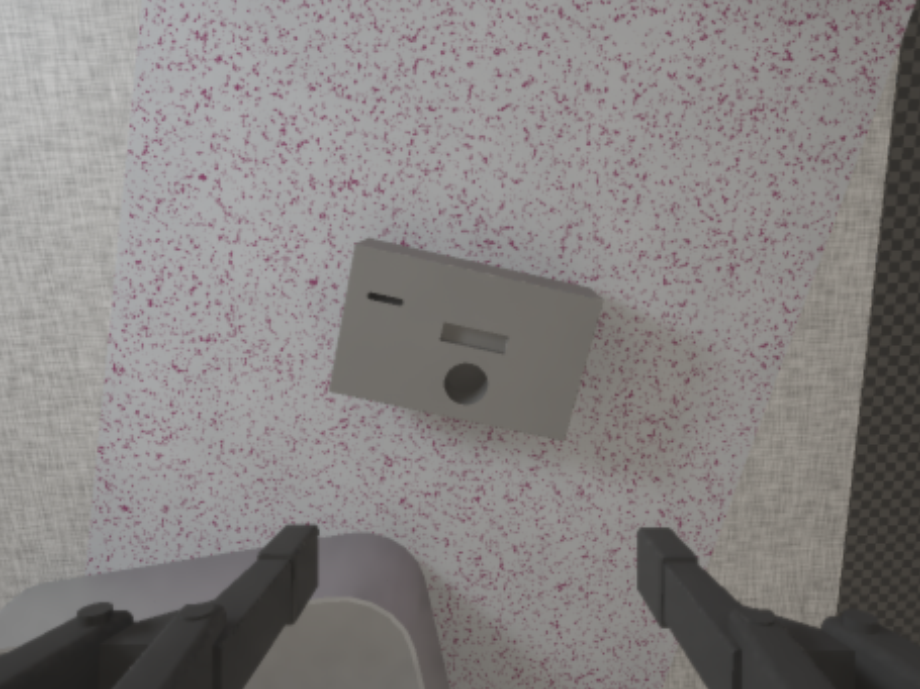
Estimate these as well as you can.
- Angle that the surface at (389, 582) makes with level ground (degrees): 90 deg
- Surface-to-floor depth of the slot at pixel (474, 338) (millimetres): 6mm
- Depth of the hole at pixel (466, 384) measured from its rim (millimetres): 21mm
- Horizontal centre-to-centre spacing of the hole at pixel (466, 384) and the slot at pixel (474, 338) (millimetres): 26mm
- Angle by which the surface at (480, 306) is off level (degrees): 0 deg
